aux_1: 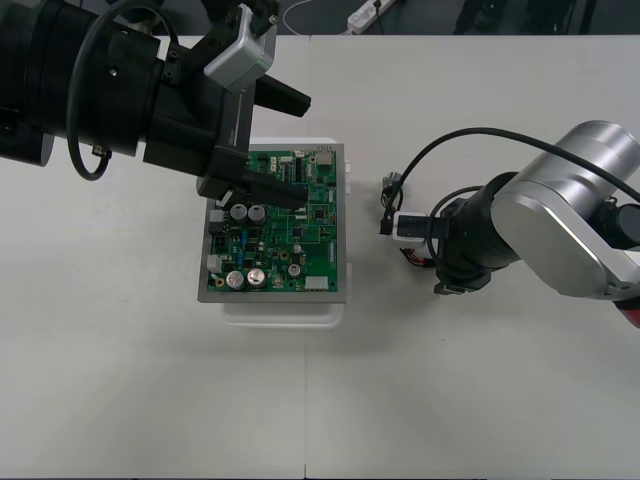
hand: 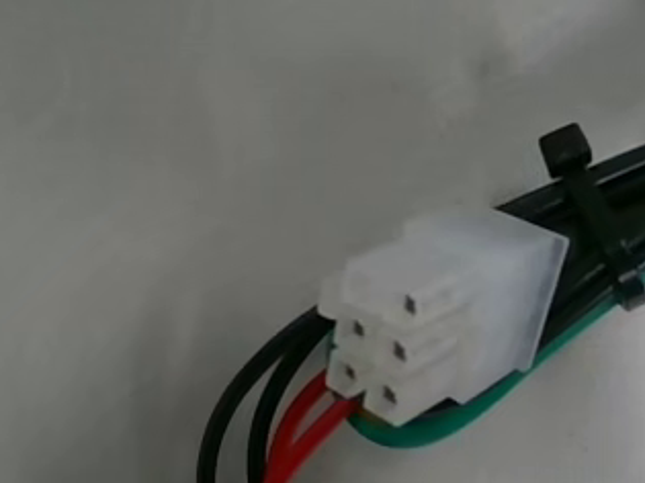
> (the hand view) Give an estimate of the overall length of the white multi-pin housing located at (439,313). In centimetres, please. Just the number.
2.5
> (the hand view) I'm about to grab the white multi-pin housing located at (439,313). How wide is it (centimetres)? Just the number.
1.7
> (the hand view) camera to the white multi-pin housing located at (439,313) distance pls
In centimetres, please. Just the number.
6.3
